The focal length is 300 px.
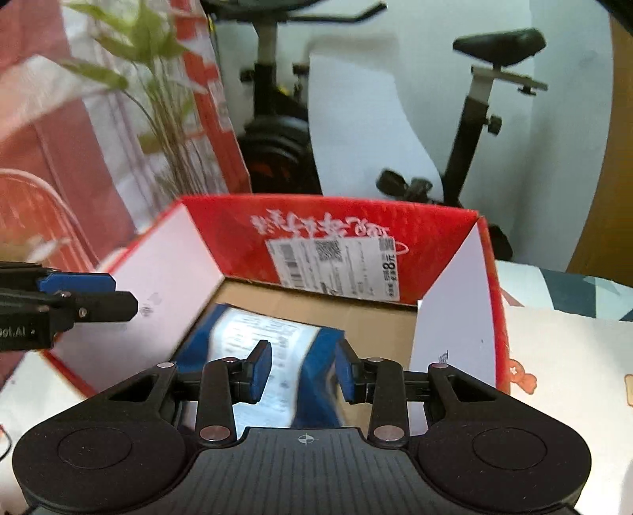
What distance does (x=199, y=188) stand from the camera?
66.9cm

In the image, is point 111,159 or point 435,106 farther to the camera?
point 435,106

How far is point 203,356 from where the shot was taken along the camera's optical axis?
0.792ft

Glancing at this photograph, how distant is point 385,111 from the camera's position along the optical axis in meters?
0.752

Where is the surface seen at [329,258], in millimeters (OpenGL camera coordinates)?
(24, 18, -280)

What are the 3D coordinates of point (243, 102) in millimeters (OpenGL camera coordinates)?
(-182, 522, -767)

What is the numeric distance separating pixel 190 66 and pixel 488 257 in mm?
719

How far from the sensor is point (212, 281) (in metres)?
0.343

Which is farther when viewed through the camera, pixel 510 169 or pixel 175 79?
pixel 510 169

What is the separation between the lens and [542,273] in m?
0.306

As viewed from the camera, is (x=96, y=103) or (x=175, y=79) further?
(x=175, y=79)

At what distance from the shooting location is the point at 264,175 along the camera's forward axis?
2.950ft

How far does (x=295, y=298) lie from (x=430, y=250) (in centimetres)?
15.6

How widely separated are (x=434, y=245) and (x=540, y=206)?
0.735 m

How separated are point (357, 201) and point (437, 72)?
2.738 ft

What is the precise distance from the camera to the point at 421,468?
49 millimetres

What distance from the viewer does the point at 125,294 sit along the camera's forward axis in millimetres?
153

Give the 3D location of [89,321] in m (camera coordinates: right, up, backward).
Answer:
(-0.118, -0.025, -0.130)

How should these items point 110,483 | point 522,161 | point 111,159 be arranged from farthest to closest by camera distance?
point 522,161 > point 111,159 > point 110,483

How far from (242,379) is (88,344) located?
0.629ft

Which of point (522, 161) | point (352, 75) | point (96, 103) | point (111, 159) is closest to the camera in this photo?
point (96, 103)

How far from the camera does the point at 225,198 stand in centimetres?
27.8

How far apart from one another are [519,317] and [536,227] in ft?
2.084
